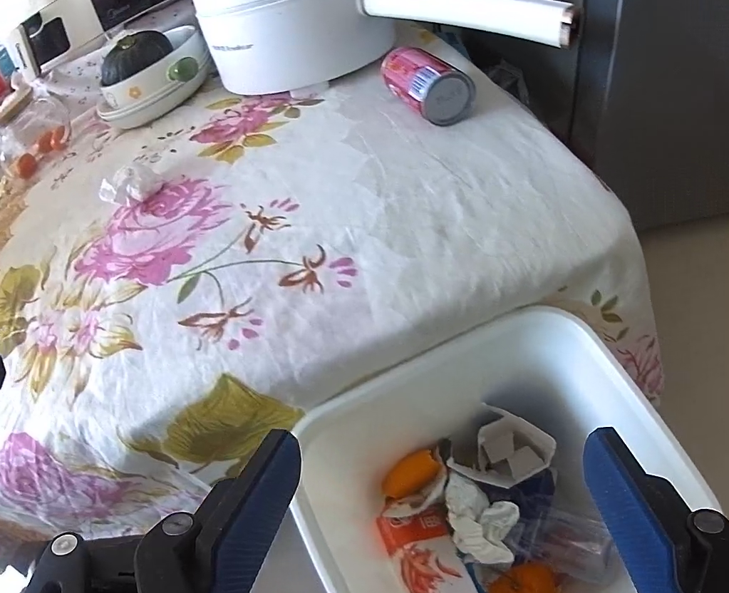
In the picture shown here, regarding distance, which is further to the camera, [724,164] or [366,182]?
[724,164]

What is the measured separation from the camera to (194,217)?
34.7 cm

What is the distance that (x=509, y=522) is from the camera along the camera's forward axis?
0.287m

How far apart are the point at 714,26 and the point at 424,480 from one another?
561 millimetres

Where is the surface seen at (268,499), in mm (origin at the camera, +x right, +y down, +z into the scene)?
(-24, 46, 93)

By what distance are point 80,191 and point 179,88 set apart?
0.173 m

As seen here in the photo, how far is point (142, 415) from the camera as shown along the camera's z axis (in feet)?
0.802

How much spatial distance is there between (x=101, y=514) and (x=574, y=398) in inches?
17.06

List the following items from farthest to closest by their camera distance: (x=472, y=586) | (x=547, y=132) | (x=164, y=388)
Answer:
(x=547, y=132) → (x=472, y=586) → (x=164, y=388)

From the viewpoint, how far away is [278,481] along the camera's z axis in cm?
10.0

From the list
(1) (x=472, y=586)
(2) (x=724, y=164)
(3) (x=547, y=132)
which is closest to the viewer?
(1) (x=472, y=586)

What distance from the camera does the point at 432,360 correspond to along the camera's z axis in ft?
0.905

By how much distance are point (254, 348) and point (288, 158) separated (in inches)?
7.38

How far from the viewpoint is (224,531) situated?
74 millimetres

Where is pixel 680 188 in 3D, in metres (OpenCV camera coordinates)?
(0.432, -0.160, 0.484)

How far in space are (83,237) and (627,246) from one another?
486 millimetres

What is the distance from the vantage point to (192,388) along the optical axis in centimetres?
24.6

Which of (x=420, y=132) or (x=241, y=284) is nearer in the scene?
(x=241, y=284)

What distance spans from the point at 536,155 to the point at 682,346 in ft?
1.279

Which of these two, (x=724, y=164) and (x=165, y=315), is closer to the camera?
(x=165, y=315)

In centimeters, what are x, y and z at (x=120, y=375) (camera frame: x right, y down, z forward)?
(-17.0, 5.0, 26.6)

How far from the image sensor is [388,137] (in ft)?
1.163

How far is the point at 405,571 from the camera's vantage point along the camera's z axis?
12.46 inches
